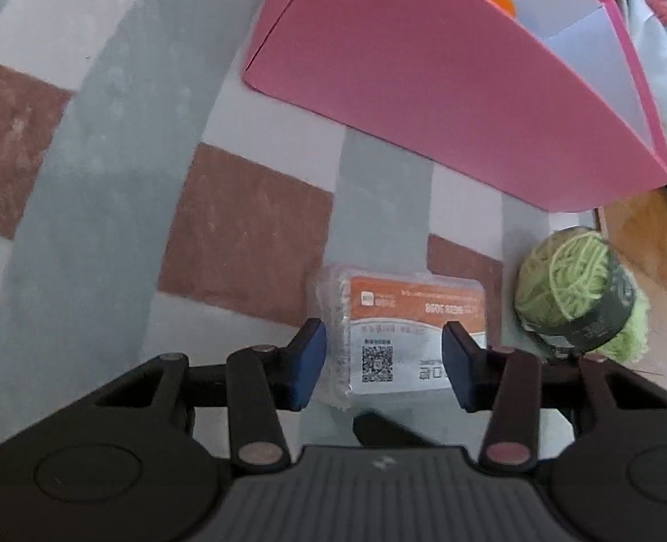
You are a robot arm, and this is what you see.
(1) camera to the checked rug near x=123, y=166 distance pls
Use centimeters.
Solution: approximately 15.0 centimetres
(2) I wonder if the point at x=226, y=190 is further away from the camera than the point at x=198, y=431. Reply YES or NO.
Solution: YES
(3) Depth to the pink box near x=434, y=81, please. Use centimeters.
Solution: approximately 16.8 centimetres
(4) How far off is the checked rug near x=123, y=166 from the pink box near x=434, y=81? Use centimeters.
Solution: approximately 13.7 centimetres
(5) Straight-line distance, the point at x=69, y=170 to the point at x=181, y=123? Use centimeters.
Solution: approximately 5.3 centimetres
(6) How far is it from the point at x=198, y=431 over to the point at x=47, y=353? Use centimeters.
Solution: approximately 6.3 centimetres
